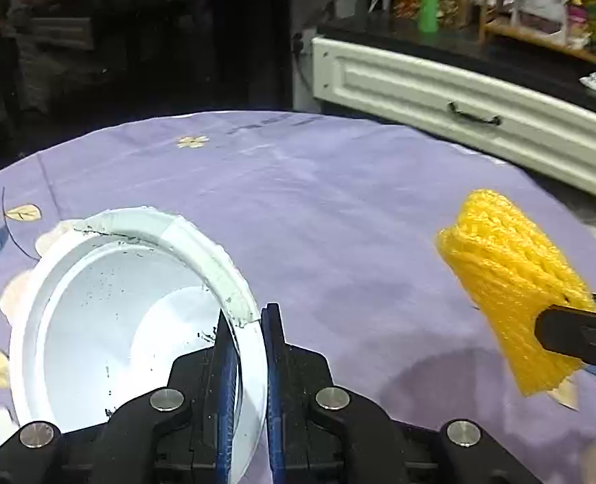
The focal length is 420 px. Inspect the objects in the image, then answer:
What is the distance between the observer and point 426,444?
0.246 ft

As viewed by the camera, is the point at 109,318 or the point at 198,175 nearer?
the point at 109,318

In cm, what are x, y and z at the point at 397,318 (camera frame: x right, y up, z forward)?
(6.8, -5.3, 27.9)

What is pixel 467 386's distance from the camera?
237mm

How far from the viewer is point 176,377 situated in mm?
87

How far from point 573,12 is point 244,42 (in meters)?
1.117

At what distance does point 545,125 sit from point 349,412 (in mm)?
781

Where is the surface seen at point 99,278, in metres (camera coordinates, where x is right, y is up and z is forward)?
(-0.063, -0.012, 0.124)

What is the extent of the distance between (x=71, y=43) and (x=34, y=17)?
0.540 metres

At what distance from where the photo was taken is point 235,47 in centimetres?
144.4

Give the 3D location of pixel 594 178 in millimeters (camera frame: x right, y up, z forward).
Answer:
(566, 106, 646)

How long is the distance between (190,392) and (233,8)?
5.097 ft

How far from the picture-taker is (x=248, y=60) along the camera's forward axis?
144.1cm

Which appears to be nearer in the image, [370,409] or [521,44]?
[370,409]

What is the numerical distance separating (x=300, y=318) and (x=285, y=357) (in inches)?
7.30

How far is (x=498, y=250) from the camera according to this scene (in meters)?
0.141

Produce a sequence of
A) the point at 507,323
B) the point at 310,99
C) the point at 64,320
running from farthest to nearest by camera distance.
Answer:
1. the point at 310,99
2. the point at 507,323
3. the point at 64,320

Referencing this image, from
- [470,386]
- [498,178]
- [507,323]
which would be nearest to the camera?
[507,323]

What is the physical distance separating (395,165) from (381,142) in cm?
4.7

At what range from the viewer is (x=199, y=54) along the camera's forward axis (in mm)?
1500

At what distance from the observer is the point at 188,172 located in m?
0.417

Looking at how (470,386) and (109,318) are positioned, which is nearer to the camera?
(109,318)

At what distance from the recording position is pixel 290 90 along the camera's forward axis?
57.57 inches
